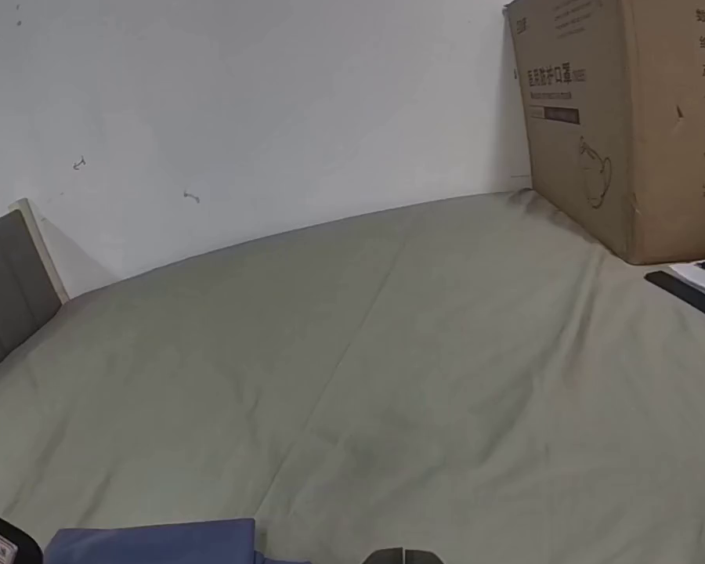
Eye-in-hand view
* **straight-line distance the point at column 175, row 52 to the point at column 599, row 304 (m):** 1.179
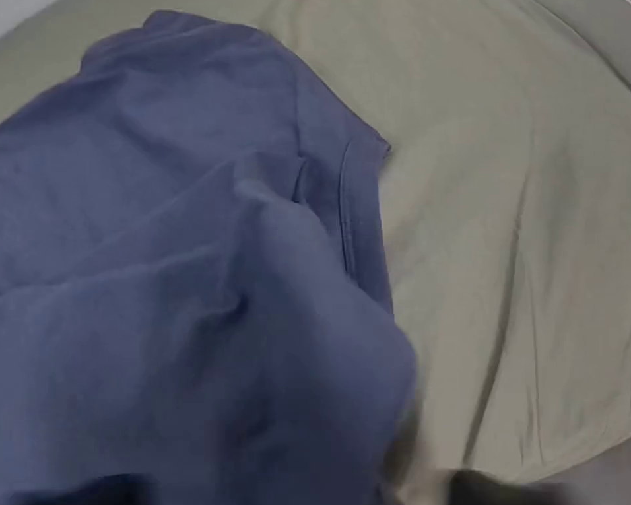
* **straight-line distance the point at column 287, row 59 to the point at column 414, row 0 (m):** 0.132
